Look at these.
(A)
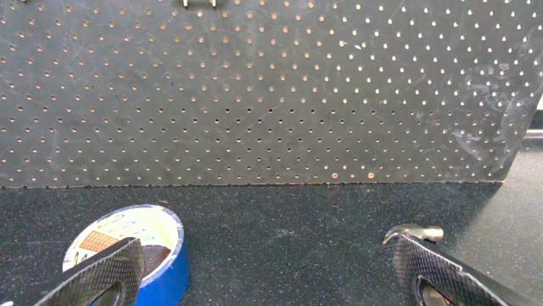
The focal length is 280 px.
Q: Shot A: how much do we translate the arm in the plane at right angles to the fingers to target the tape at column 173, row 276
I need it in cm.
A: Getting the TCP in line with the tape at column 173, row 276 takes 7.7 centimeters left and 11.1 centimeters down.
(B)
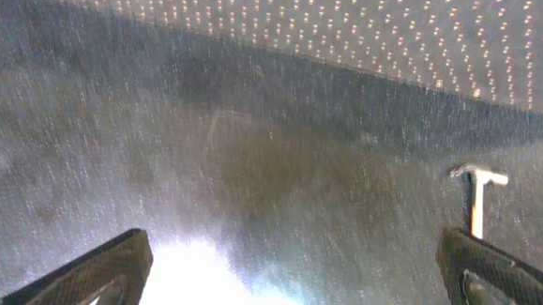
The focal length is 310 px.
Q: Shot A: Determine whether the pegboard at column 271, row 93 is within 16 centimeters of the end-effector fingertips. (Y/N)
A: N
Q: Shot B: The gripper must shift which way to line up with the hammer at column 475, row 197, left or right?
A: With the gripper as reference, the hammer at column 475, row 197 sits to the right.
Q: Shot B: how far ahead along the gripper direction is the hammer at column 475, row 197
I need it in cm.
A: Counting only the direction the gripper points, the hammer at column 475, row 197 is ahead of the jaw tips by 21.0 centimeters.
